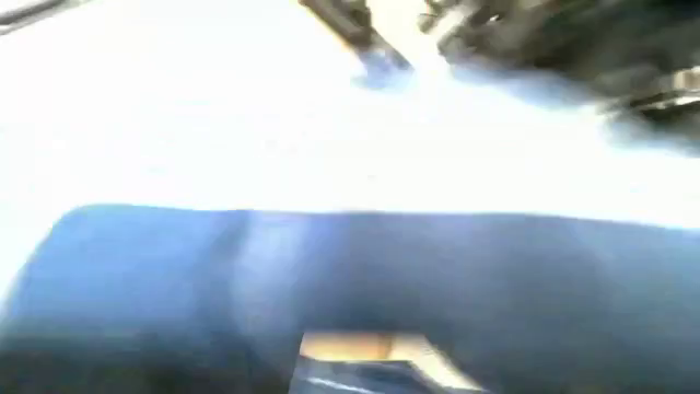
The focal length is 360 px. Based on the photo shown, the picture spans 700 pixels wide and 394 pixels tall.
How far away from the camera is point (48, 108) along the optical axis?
0.823 feet

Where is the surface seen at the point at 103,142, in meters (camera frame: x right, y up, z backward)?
(-0.181, 0.041, -0.259)

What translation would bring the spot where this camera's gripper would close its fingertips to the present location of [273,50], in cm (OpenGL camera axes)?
(-9.4, 18.2, -28.3)

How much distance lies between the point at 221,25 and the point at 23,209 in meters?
0.25

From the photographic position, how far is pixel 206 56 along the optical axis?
1.113 ft

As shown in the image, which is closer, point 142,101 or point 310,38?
point 142,101

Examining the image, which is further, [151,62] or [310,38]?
[310,38]

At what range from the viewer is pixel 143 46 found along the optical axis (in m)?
0.31

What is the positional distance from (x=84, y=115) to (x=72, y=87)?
0.085 ft

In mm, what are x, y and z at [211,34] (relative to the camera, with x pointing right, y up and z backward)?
(-139, 165, -355)

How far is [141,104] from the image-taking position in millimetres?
286

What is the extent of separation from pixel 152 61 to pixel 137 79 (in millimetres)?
25

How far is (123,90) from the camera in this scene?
28.3 centimetres

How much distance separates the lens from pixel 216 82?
1.091 feet

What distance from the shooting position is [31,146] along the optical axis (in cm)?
23.6

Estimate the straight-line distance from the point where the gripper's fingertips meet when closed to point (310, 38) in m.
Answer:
0.39

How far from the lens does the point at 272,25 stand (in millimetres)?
409

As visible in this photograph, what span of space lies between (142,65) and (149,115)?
0.05m

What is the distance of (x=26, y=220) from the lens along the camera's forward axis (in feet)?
0.71

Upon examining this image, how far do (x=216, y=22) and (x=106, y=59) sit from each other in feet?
0.40

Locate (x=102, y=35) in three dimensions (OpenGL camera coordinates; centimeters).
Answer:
(-20.6, 13.5, -29.2)

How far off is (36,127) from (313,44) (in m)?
0.29
